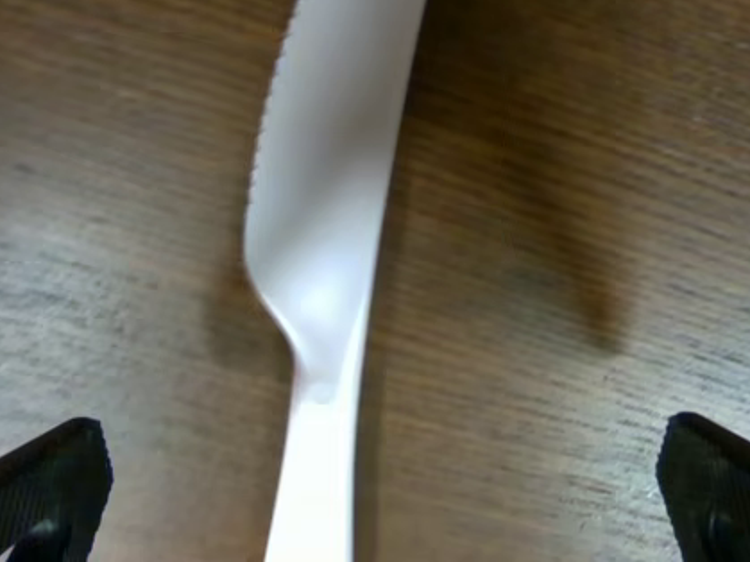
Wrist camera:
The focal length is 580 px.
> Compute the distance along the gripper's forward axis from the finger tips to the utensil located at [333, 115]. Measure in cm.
2.2 cm.
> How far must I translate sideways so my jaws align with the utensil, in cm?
0.8 cm left.
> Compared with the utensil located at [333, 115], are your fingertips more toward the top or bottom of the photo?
Bottom.
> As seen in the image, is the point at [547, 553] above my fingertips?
No.
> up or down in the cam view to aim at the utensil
Up.
